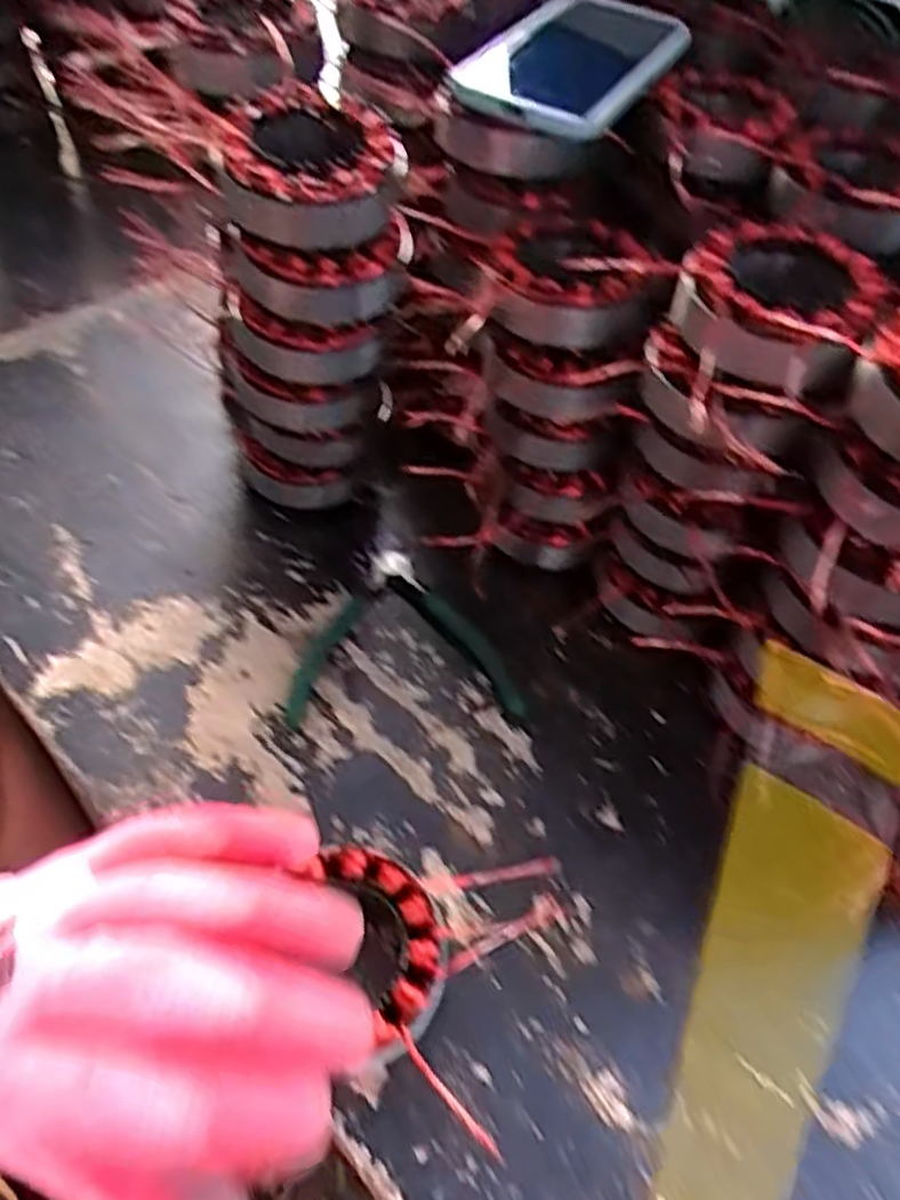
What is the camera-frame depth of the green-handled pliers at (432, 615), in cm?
48.7
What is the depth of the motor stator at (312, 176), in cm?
40.4
